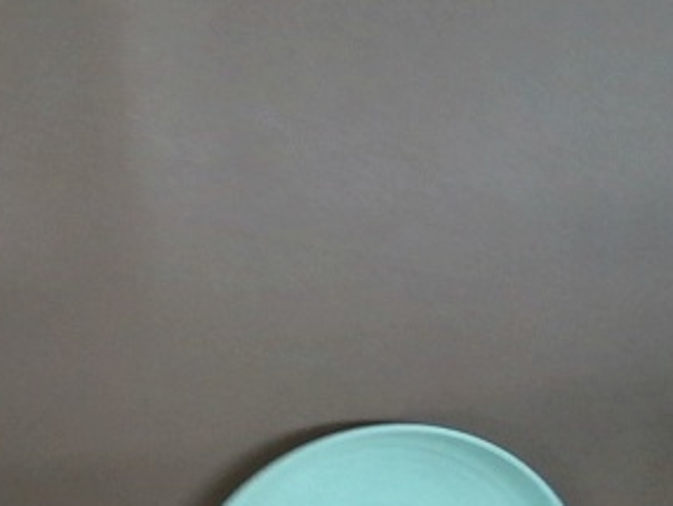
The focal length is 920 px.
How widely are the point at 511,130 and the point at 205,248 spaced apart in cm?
14.9

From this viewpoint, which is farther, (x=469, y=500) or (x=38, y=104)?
(x=469, y=500)

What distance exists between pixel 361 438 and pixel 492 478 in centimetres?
6.7

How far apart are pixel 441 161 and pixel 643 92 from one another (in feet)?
0.334

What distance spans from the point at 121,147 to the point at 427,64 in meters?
0.139

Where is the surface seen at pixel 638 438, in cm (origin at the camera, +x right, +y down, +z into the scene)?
(14.7, 9.2, 45.6)

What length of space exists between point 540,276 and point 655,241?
60 millimetres

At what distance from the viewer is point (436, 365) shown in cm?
42.7

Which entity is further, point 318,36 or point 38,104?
point 318,36

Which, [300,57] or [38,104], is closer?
[38,104]

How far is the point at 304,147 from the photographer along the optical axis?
40.6cm

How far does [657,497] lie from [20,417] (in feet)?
1.022

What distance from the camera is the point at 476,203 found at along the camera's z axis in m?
0.428

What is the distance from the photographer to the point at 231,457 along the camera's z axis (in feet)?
1.328

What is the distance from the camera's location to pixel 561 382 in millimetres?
444

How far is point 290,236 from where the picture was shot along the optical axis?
40.7 cm

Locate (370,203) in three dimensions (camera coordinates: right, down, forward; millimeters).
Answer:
(14, -21, 415)

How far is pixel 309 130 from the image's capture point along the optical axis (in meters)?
0.407

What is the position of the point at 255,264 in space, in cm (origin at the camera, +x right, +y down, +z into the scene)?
(-3.6, 0.6, 40.3)

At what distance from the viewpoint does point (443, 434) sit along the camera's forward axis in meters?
0.405

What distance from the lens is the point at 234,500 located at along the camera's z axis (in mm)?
386
